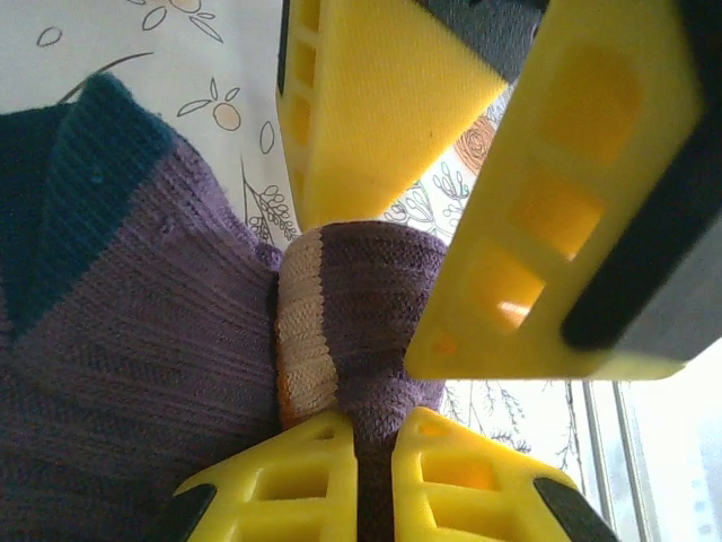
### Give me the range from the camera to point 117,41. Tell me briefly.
Point 117,41 has a depth from the camera of 10.9 centimetres.

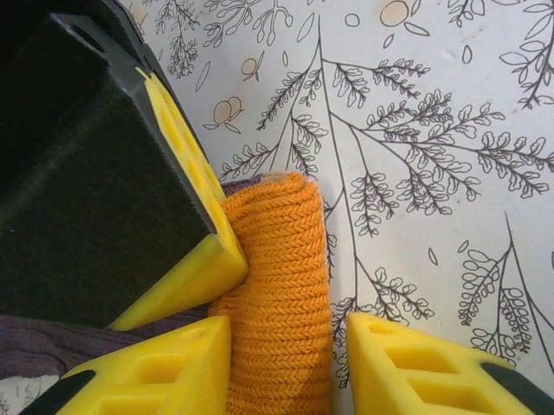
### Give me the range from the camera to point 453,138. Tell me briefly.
Point 453,138 has a depth from the camera of 9.4 centimetres.

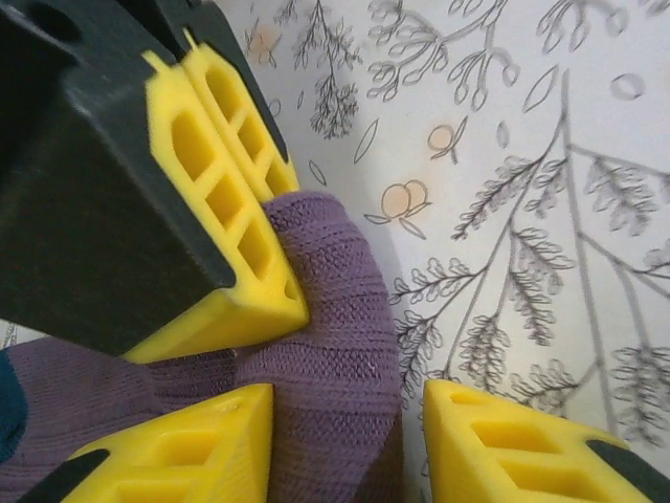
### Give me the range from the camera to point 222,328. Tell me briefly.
Point 222,328 has a depth from the camera of 7.7 centimetres.

